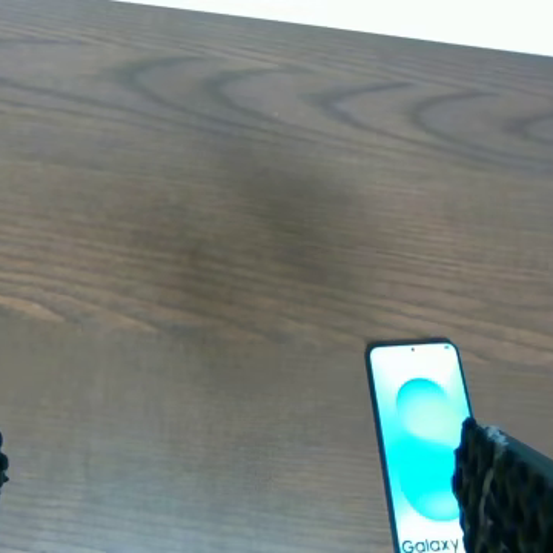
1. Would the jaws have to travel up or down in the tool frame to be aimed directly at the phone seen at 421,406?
down
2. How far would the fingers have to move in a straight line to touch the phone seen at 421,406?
33.1 centimeters
